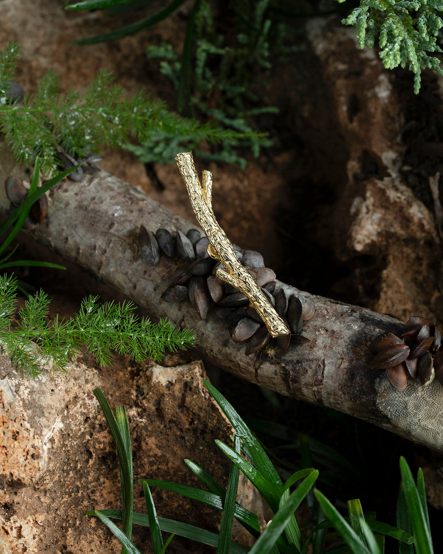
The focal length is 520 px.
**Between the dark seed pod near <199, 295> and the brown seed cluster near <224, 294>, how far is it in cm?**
around 0.8 cm

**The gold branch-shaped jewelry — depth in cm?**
around 14.3 cm

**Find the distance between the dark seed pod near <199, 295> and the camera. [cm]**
around 15.5 cm

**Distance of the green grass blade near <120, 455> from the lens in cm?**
around 14.8 cm

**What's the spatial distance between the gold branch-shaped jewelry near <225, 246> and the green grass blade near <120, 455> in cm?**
around 6.6 cm

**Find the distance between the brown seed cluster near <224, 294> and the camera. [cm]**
around 15.5 cm

